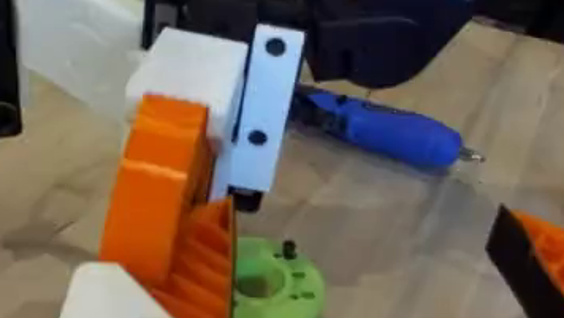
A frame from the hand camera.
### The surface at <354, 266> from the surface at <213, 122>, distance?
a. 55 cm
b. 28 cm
b. 28 cm

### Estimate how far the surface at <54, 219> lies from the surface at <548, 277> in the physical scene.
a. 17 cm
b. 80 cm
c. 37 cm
c. 37 cm

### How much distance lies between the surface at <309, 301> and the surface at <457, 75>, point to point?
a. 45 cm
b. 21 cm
a. 45 cm

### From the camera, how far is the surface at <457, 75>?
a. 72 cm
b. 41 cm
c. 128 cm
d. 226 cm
a. 72 cm

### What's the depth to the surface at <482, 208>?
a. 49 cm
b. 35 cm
a. 49 cm

